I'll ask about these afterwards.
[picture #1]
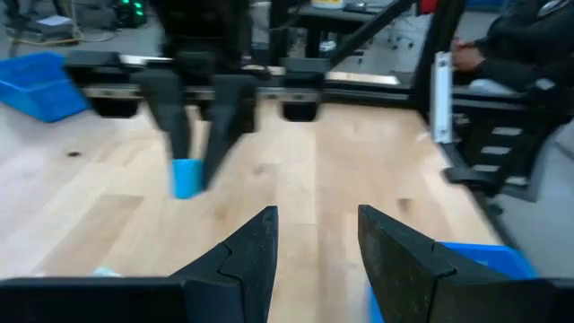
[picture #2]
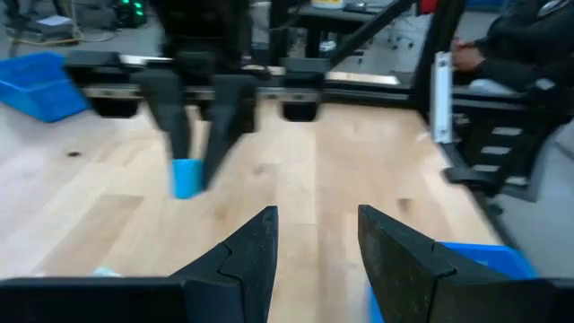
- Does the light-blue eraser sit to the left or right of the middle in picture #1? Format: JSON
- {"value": "left"}
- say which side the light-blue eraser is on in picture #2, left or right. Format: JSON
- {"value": "left"}
